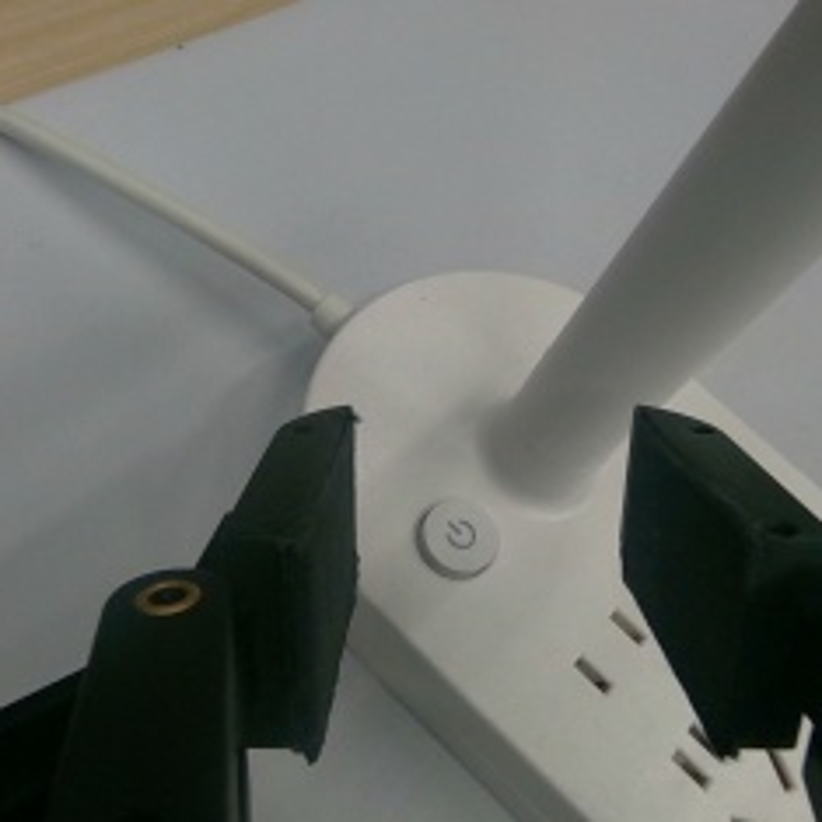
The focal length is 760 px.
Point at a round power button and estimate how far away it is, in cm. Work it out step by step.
Pixel: (456, 529)
Opposite edges: (431, 509), (485, 564)
Apparent span = sqrt((485 - 431)^2 + (564 - 509)^2) = 77 px
True span: about 1.5 cm
Distance from the camera = focal length * true span / apparent span = 760 * 1.5 / 77 = 14.8 cm
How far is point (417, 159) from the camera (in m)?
0.24
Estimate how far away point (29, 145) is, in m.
0.20
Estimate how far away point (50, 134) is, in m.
0.20
